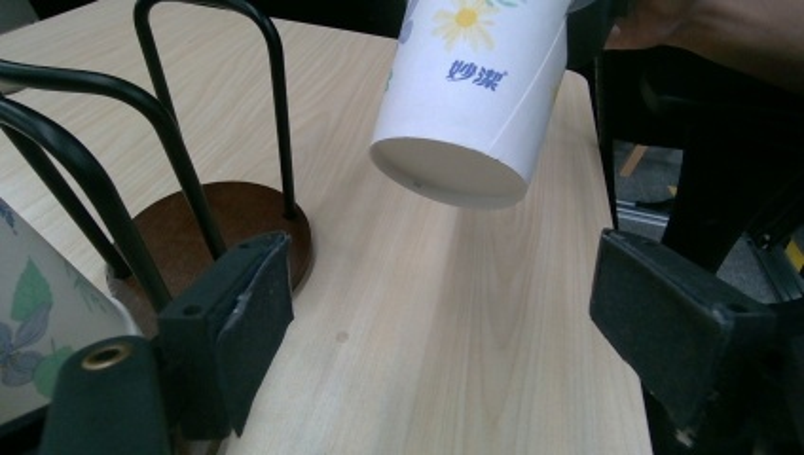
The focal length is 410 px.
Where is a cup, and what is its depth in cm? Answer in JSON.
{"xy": [480, 52], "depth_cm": 11.2}
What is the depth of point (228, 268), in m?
0.079
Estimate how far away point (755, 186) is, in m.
0.357
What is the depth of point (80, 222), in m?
0.181
